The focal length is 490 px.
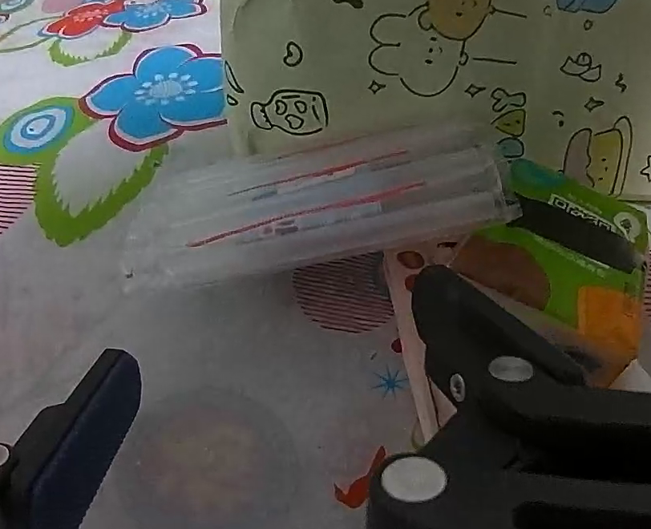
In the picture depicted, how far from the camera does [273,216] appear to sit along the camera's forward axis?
127 millimetres

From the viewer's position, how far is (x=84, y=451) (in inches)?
3.13

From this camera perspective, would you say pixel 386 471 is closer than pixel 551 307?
Yes

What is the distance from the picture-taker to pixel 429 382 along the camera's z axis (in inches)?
5.04

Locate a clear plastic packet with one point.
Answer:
[316, 211]

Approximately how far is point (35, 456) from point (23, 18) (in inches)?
14.66

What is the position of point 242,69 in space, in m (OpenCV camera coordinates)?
(-0.024, -0.055, 0.132)

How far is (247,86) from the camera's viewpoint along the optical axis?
5.38 inches

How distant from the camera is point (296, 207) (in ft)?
0.419

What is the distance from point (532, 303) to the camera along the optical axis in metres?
0.107

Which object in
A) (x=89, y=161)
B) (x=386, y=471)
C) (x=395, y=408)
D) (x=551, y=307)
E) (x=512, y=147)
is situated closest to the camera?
(x=386, y=471)

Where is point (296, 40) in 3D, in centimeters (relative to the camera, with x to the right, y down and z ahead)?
(-0.8, -5.9, 12.2)

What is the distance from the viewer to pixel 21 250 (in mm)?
153

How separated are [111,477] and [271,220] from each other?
7.9 cm

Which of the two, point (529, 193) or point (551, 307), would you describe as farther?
point (529, 193)

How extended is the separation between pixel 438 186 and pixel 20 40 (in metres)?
0.315

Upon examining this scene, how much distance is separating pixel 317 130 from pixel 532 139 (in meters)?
0.074

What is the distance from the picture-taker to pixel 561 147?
0.515 ft
